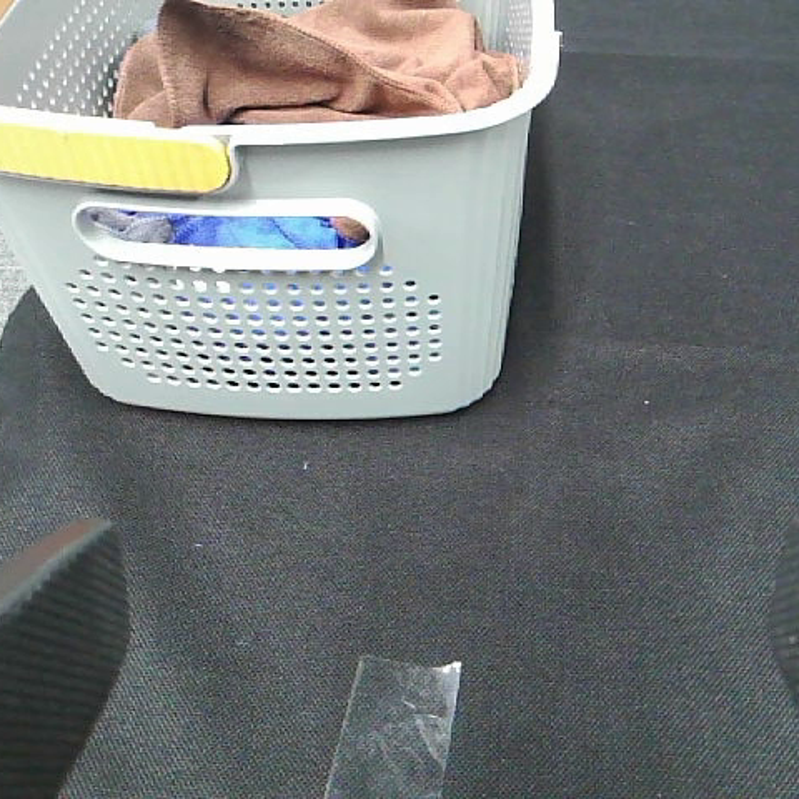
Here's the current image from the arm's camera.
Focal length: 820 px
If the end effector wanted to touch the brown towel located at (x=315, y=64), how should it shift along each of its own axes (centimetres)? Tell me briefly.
It needs 7.3 centimeters left, 6.5 centimeters up and 40.5 centimeters forward.

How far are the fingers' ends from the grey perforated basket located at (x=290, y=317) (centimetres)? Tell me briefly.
26.3 centimeters.

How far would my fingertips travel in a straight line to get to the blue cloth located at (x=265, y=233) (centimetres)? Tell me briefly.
It's 28.5 centimeters.

